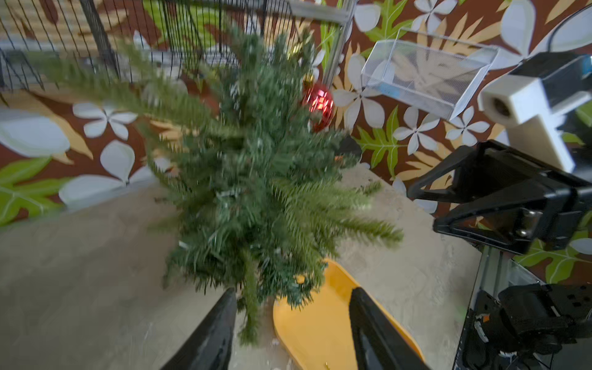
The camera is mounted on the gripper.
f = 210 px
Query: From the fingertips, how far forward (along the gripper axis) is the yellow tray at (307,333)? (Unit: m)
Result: About 0.155 m.
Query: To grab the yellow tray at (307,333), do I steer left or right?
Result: Right.
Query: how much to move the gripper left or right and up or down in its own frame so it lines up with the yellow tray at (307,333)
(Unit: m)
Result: Right 0.023 m; down 0.304 m.
